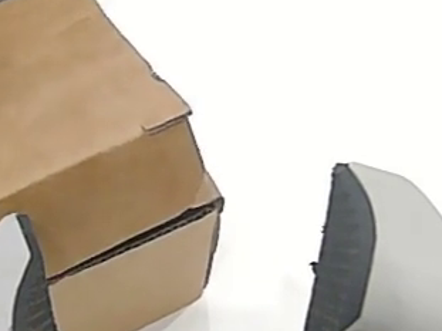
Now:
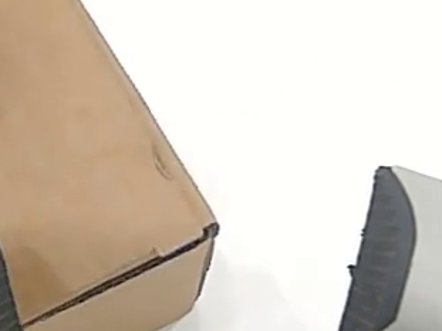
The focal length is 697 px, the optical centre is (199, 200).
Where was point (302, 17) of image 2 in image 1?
[305, 55]
